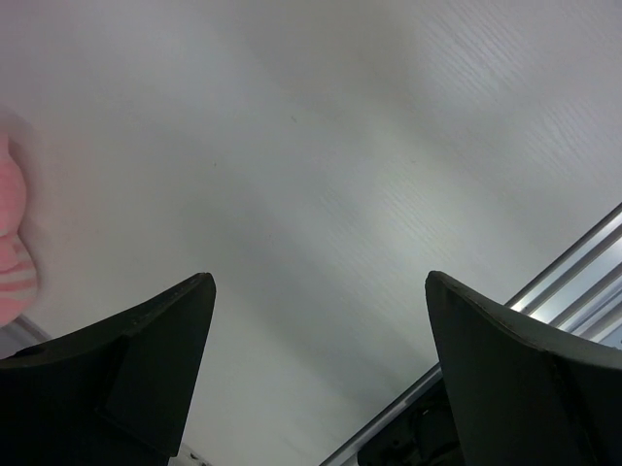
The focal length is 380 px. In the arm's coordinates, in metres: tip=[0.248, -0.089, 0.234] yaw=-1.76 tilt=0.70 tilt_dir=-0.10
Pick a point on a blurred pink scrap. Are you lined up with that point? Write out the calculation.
Blurred pink scrap: pixel (14, 243)
Going straight down, the gripper lands at: (337, 215)
Gap right in the picture ≈ -0.295 m
Gap up in the picture ≈ -0.022 m
Picture right, in the arm's axes = (cos(yaw), sin(yaw)) = (cos(-1.76), sin(-1.76)) = (-0.188, -0.982)
Picture up, in the arm's axes = (-sin(yaw), cos(yaw)) = (0.982, -0.188)
Move = gap right * picture right + gap up * picture up = -0.295 * (-0.188, -0.982) + (-0.022) * (0.982, -0.188) = (0.034, 0.294) m
New position = tip + move = (0.248, -0.089) + (0.034, 0.294) = (0.282, 0.205) m
Length of the move = sqrt(0.034^2 + 0.294^2) = 0.296 m
Lined up (within 0.02 m)? 0.296 >= 0.02, so no
